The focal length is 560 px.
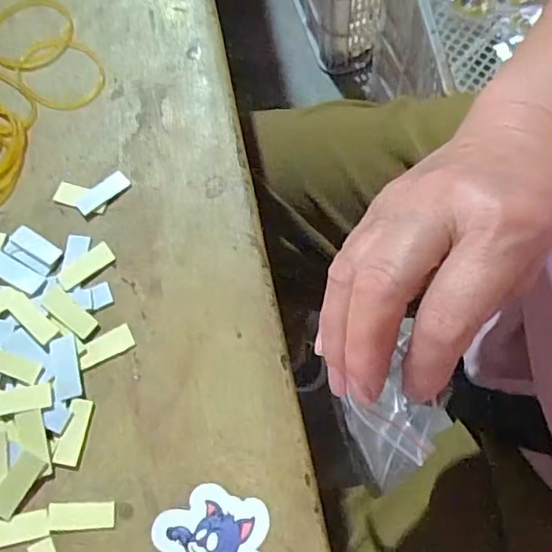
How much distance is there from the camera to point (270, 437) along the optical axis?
0.244m

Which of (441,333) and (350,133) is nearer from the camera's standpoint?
(441,333)

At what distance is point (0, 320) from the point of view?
0.261m

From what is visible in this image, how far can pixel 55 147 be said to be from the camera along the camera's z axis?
11.65 inches

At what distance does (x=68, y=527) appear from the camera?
23.7cm

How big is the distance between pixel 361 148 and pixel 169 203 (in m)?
0.185

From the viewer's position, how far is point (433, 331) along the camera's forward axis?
198 millimetres

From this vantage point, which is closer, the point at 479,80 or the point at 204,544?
the point at 204,544

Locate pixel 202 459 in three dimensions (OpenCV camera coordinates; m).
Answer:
(-0.032, 0.079, 0.242)

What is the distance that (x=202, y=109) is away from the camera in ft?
0.978

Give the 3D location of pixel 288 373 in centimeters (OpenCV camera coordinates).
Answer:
(0.6, 4.4, 25.4)

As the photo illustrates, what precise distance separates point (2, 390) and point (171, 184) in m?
0.124

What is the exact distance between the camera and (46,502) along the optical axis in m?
0.242

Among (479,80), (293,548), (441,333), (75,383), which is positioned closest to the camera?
(441,333)

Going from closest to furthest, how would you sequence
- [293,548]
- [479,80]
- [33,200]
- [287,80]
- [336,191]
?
[293,548], [33,200], [336,191], [479,80], [287,80]

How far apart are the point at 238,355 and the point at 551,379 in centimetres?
18.8

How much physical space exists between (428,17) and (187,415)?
1.742 ft

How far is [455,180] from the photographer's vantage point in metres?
0.211

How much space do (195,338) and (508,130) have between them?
167 mm

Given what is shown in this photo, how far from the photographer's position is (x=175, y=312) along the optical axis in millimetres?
264

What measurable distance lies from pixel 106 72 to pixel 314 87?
0.908 m

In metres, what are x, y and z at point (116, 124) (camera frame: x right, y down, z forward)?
(-0.085, -0.081, 0.298)
